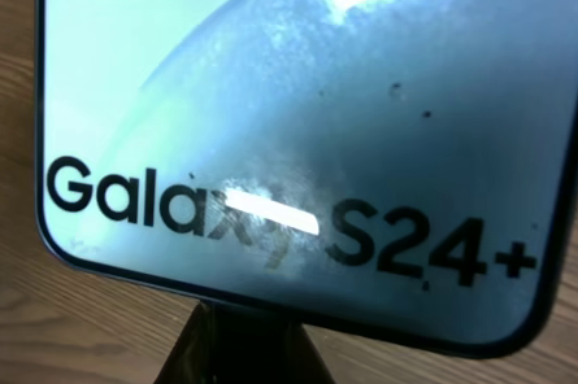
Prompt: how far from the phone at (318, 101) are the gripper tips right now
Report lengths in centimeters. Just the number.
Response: 6.1

